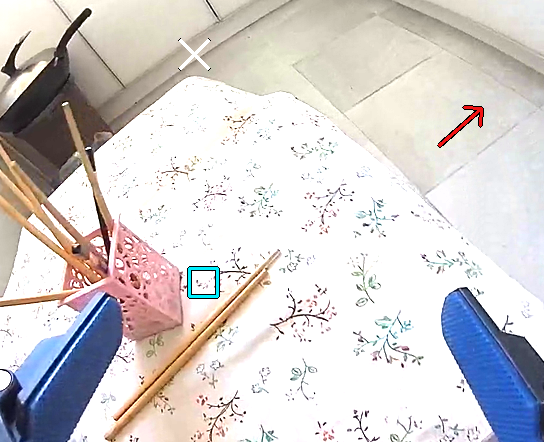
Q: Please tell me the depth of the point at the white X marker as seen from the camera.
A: Approx. 51.5 inches
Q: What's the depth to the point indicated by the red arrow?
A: Approx. 26.4 inches
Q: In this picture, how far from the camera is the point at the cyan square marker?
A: Approx. 15.5 inches
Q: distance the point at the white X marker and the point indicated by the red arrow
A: Approx. 39.6 inches
